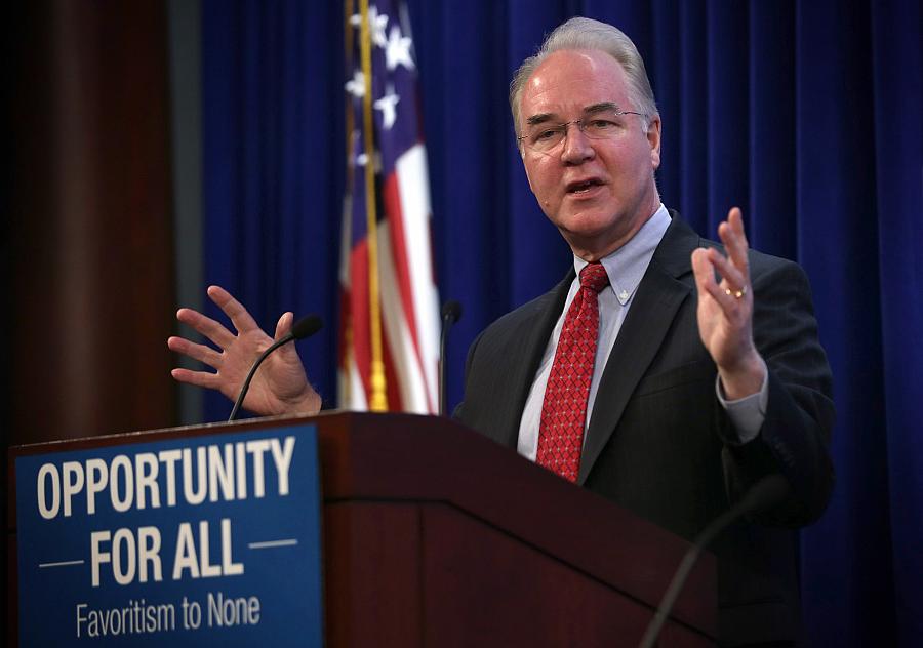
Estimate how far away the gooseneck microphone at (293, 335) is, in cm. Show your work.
Edges: (321, 319), (227, 419)
True size parallel to the image plane ≈ 11.8 cm
Size in the image = √((321 - 227)² + (419 - 319)²) = 137 px
Focal length ≈ 3510 px
Distance from the camera = focal length · true size / size in the image = 3510 · 11.8 / 137 = 302.3 cm
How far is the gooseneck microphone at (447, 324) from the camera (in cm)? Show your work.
Edges: (451, 300), (445, 413)
True size parallel to the image plane ≈ 10.5 cm
Size in the image = √((451 - 445)² + (413 - 300)²) = 113 px
Distance from the camera = focal length · true size / size in the image = 3510 · 10.5 / 113 = 326.2 cm
